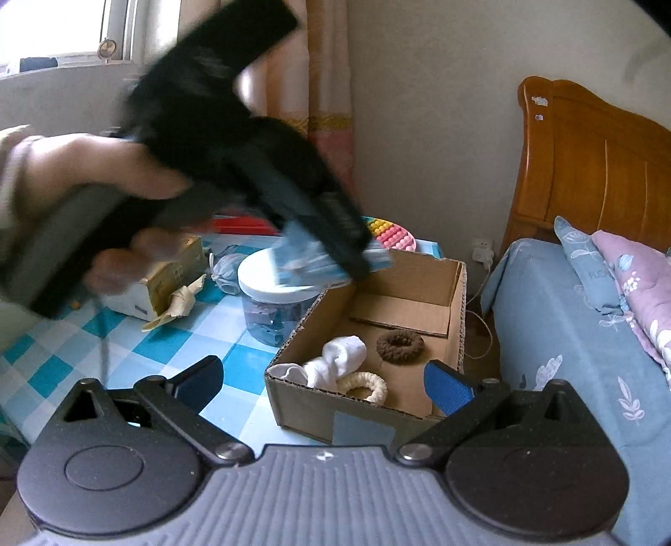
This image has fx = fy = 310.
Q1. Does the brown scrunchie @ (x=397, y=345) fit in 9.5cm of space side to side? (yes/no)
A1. yes

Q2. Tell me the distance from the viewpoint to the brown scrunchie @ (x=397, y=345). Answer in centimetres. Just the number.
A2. 32.4

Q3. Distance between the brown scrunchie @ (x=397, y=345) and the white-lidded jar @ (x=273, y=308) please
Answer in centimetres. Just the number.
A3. 13.5

